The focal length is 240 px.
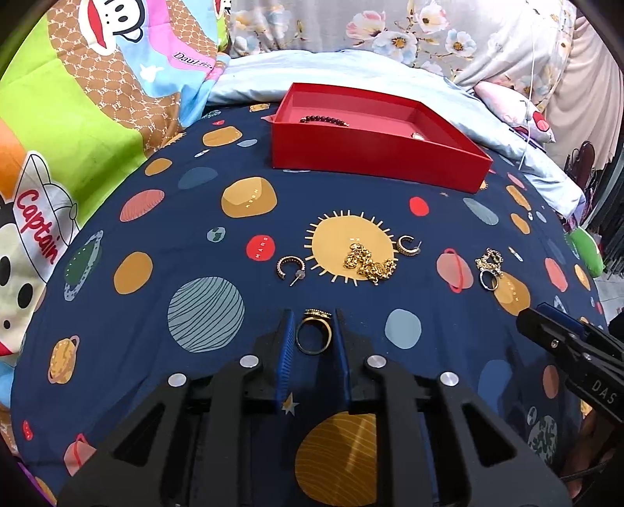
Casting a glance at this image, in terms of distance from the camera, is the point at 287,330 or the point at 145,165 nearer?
the point at 287,330

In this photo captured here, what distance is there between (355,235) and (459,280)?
88mm

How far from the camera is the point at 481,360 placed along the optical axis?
0.115 m

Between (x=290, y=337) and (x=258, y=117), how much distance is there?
349mm

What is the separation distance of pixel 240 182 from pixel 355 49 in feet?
3.711

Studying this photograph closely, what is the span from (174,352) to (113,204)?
18.3 cm

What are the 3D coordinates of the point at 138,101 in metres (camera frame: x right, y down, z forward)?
(-0.282, -0.247, 0.252)

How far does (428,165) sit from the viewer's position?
21.0 centimetres

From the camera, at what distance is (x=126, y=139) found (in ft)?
0.673

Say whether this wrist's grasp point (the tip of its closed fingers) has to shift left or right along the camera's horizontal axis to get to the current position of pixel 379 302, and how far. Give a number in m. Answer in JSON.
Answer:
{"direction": "right", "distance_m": 0.041}

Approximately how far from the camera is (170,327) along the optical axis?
11.5 centimetres

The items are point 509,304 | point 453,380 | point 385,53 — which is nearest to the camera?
point 453,380

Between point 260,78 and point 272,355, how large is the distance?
52.5cm

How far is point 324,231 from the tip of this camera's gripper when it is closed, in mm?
68

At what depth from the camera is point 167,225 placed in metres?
0.165

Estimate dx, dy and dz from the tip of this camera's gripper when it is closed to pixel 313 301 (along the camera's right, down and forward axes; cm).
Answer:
(0.1, -0.7, 0.7)

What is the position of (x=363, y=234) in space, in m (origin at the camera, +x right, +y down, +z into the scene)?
(0.038, -0.014, 0.176)

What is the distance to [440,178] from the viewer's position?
0.724 ft

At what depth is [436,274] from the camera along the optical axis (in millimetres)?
157

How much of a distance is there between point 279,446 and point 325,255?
0.119 metres

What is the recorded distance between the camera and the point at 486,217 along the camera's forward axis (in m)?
0.203

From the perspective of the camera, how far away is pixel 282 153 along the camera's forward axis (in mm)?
208

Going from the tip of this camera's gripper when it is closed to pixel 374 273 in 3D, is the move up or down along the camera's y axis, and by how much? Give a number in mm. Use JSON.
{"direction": "up", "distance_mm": 22}

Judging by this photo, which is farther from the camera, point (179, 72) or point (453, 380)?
point (179, 72)

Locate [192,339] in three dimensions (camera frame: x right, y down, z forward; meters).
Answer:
(-0.066, 0.047, 0.113)

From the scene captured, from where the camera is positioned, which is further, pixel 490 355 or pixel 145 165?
pixel 145 165

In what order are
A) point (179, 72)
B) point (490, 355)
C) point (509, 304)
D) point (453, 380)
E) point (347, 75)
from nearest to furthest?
point (453, 380) < point (490, 355) < point (509, 304) < point (179, 72) < point (347, 75)
